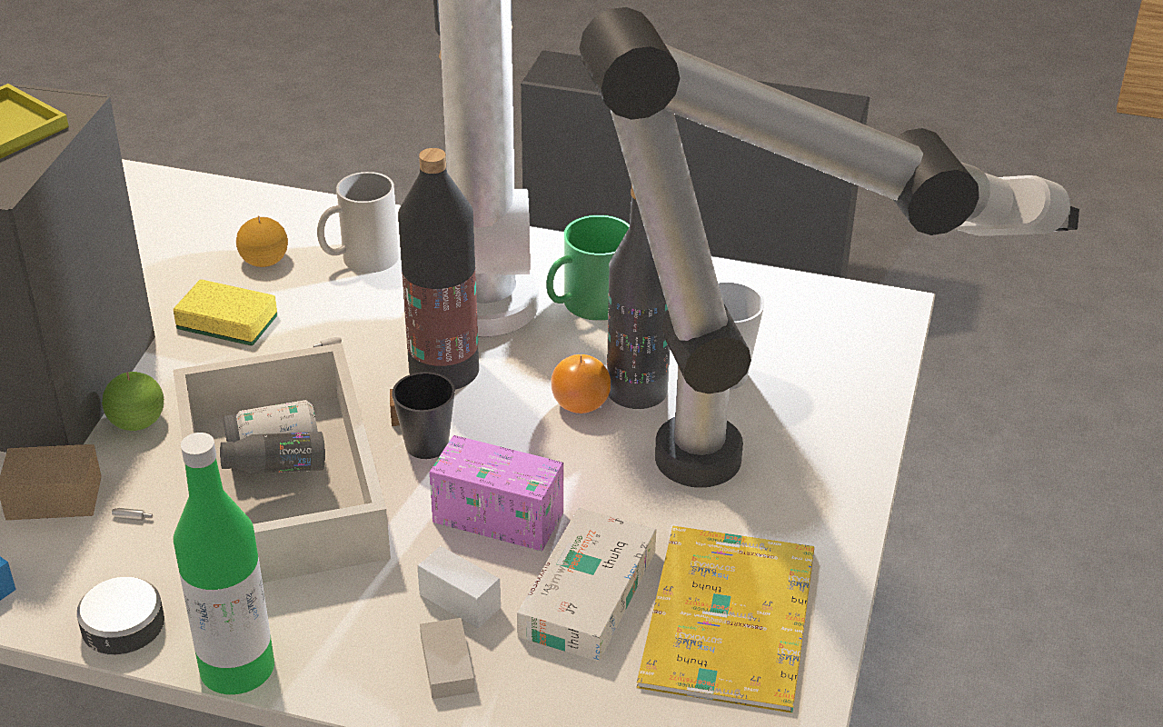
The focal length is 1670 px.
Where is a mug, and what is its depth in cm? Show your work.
Location: (364, 223)
Edge pixels: (353, 173), (360, 271)
Span in the image = sqrt((360 - 353)^2 + (271 - 173)^2) = 98 px
Actual span ≈ 13.2 cm
Depth = focal length * actual span / span in the image = 1670 * 13.2 / 98 = 224.9 cm
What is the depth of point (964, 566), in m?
2.975
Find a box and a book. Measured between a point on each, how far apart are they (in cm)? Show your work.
Box: pixel (587, 584), depth ≈ 175.2 cm
Book: pixel (729, 619), depth ≈ 175.1 cm
Gap across the image ≈ 15.3 cm
Depth gap = 175.2 - 175.1 = 0.1 cm
Total distance = sqrt(gap across the image^2 + depth gap^2) = sqrt(15.3^2 + 0.1^2) = 15.3 cm
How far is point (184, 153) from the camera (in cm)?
405.9
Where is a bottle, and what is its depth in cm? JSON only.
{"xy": [275, 453], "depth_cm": 185.2}
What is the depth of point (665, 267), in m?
1.751
